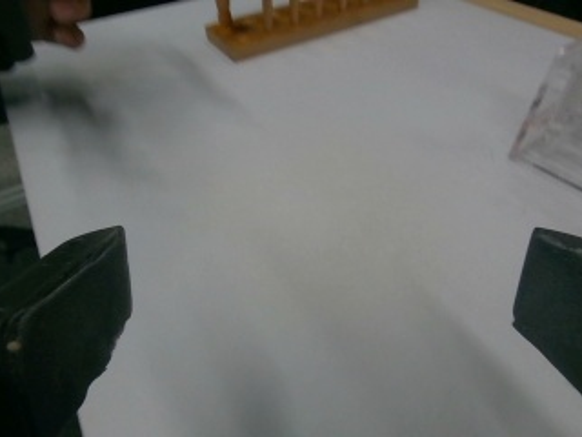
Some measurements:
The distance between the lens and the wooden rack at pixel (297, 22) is 40 centimetres.
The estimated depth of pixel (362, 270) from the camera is 21 centimetres.
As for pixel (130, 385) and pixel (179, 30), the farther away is pixel (179, 30).
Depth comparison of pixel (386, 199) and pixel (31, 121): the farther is pixel (31, 121).
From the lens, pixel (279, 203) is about 25 centimetres away.
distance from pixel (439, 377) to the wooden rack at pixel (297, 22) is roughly 36 centimetres
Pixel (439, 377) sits 17 centimetres from the camera.
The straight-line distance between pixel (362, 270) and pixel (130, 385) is 12 centimetres.
